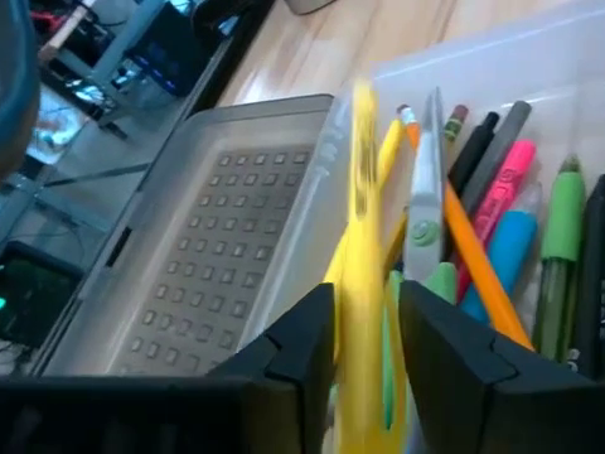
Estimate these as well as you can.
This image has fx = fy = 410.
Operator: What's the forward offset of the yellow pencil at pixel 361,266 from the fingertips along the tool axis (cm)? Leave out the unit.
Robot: 0.5
